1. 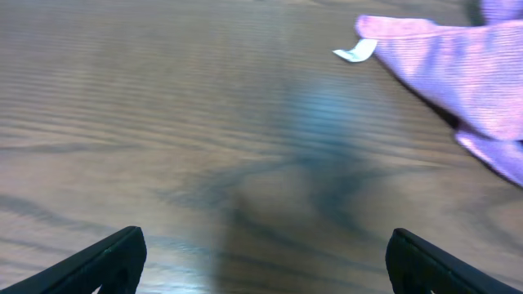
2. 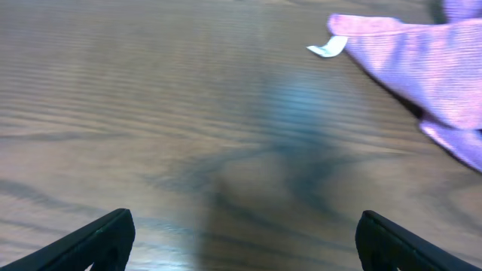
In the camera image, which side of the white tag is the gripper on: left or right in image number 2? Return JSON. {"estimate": "left"}
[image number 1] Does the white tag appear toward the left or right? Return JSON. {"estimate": "right"}
